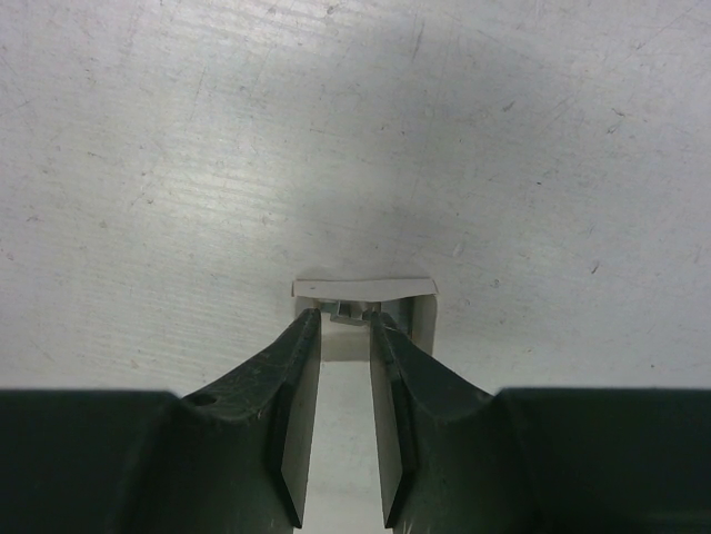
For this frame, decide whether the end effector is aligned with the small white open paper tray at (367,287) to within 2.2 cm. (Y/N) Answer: Y
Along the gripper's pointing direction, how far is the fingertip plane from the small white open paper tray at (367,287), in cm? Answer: 1.9 cm
